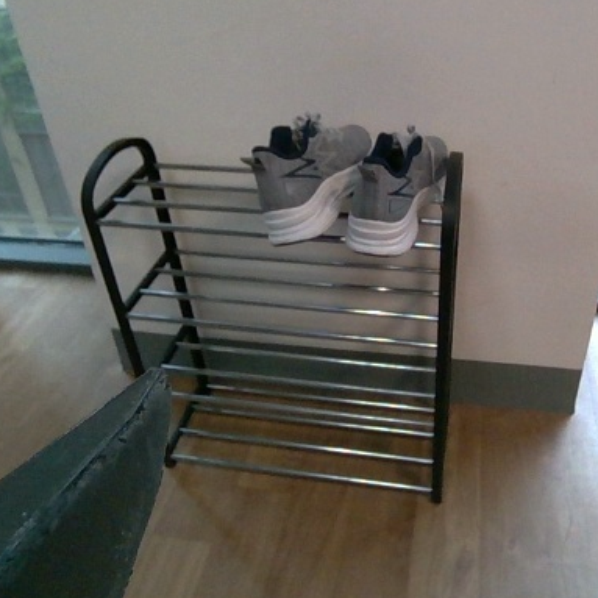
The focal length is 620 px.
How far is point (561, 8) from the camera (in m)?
0.693
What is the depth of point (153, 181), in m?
0.844
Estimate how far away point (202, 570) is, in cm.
93.3
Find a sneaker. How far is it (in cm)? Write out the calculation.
Location: (403, 167)
Edge pixels: (382, 254), (413, 130)
Size in the image = sqrt((413 - 382)^2 + (254 - 130)^2) = 128 px
Real size ≈ 15.2 cm
Depth = focal length * real size / size in the image = 620 * 15.2 / 128 = 73.6 cm
